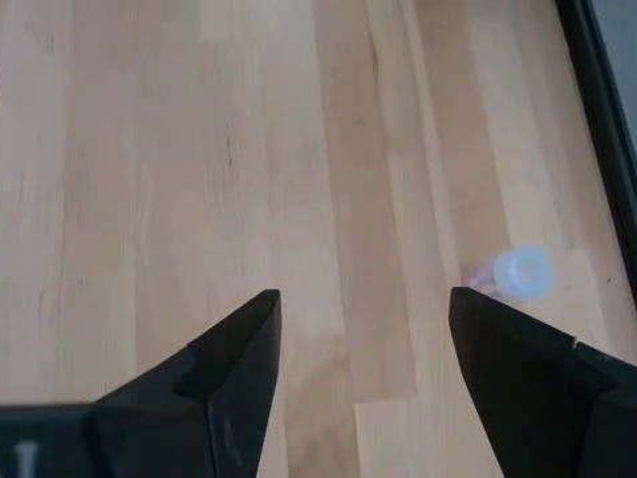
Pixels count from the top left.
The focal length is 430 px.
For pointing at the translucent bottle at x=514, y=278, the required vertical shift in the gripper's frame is down.
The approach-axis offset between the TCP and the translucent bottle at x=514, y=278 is 6.0 in.
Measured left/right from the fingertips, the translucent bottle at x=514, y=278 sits 4.2 in to the right.
